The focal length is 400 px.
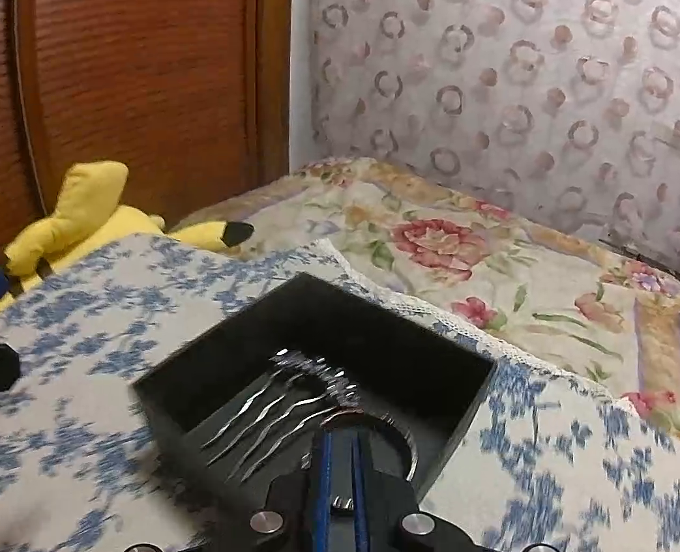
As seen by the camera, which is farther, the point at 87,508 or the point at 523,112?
the point at 523,112

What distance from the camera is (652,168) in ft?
4.592

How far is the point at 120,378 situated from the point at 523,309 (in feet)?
2.623

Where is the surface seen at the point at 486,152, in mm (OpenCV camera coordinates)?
(707, -629, 1830)

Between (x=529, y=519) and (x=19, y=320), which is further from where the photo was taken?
(x=19, y=320)

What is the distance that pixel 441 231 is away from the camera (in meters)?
1.105

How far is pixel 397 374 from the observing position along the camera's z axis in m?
0.222

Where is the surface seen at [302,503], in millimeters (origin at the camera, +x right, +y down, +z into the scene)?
(-9, 52, 81)

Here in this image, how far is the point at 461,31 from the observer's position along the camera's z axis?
1.598m

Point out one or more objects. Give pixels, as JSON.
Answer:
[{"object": "bangle", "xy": [396, 437]}]

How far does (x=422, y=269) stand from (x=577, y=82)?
1.367 m

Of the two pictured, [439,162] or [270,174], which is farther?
[439,162]

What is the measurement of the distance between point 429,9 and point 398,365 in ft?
6.546

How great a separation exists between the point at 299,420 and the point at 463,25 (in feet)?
6.488

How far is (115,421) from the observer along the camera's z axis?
208 millimetres

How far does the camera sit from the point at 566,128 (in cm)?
157.2

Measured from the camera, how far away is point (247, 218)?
3.219 ft

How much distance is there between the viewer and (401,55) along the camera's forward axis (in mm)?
1794
